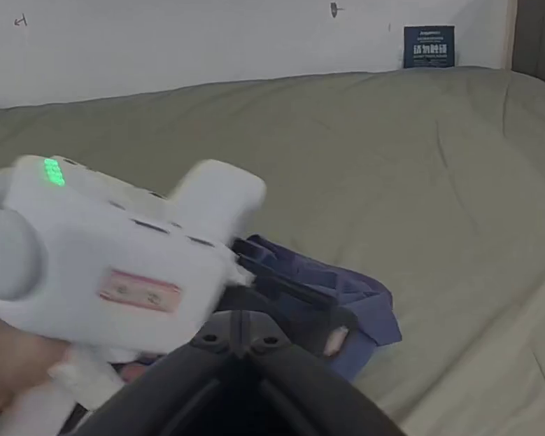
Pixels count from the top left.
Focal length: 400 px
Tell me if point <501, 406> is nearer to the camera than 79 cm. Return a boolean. true
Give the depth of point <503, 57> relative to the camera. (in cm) 112.9 cm
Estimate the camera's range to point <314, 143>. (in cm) 73.4 cm
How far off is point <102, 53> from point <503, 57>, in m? 1.319 m
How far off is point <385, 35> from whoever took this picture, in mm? 1088 mm
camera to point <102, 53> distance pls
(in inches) 41.8 in
